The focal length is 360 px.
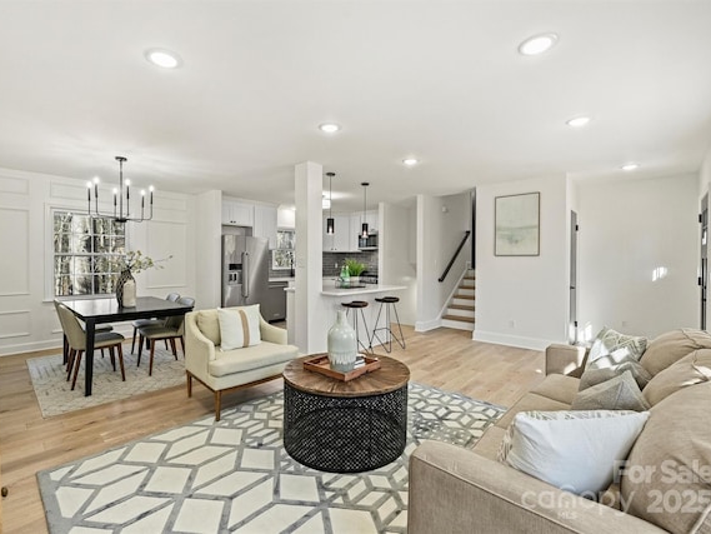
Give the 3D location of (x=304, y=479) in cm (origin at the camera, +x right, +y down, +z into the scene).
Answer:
(-30, 121, 206)

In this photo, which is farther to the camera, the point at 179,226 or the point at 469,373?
the point at 179,226

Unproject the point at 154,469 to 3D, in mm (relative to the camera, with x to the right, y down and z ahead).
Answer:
(-1206, 1211, 2126)

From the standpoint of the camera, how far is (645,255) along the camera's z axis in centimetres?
551

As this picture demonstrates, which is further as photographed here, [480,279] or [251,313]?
[480,279]

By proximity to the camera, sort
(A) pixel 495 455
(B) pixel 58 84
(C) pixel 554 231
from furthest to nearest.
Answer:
(C) pixel 554 231
(B) pixel 58 84
(A) pixel 495 455

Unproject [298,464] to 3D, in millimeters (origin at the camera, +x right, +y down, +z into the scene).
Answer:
(-356, 1212, 2215)

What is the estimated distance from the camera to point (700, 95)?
2.70 metres

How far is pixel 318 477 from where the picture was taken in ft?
6.87

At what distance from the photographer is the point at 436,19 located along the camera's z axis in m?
1.81

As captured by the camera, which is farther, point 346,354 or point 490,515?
point 346,354

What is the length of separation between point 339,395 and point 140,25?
2.23 metres

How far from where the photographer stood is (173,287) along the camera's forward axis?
6200mm

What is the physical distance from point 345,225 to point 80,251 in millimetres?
5096

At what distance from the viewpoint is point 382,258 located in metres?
7.22

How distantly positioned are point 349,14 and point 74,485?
2.89m

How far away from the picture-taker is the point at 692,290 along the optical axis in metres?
5.22

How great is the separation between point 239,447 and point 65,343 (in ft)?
10.1

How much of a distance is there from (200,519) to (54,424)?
1.84 metres

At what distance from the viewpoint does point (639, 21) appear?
1.87 meters

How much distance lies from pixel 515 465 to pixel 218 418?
2.34 metres

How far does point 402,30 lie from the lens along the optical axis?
1895 mm

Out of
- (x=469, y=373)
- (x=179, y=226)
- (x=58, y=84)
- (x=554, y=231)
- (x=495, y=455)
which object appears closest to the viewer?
(x=495, y=455)
